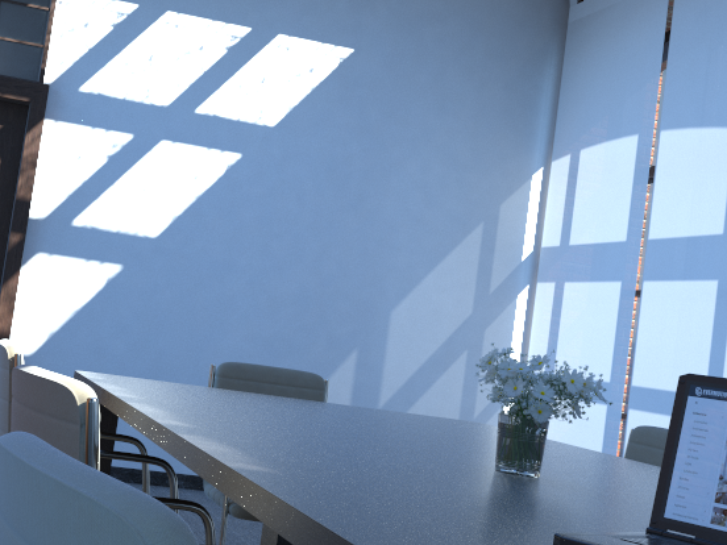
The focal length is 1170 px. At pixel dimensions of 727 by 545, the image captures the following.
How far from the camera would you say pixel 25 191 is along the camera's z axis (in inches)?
281

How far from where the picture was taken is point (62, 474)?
96 centimetres

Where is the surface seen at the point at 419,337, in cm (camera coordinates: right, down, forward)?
(38, 45, 813)

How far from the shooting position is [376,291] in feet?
26.3

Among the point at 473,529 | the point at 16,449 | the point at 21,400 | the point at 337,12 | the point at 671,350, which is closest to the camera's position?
the point at 16,449

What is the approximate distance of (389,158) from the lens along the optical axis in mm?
8069

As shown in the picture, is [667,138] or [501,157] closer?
[667,138]

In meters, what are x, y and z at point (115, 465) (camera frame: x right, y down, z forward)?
(-1.59, 1.24, 7.39)

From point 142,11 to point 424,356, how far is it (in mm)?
3011

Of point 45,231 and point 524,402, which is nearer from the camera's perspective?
point 524,402

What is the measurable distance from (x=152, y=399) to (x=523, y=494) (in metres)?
1.51

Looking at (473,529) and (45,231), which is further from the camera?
(45,231)

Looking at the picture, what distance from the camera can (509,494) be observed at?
2.39 m

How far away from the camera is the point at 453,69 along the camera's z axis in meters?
8.24

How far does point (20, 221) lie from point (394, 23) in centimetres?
291

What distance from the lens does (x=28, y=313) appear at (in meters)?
7.21

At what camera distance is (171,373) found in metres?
7.53

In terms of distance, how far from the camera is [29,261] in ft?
23.7

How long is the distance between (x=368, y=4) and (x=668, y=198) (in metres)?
2.46

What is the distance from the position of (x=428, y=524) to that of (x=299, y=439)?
1203mm

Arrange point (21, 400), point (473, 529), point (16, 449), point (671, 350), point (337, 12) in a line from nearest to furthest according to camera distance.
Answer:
1. point (16, 449)
2. point (473, 529)
3. point (21, 400)
4. point (671, 350)
5. point (337, 12)

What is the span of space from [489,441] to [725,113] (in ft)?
11.1

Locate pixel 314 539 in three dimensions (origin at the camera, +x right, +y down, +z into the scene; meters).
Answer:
(-0.07, 0.37, 1.62)
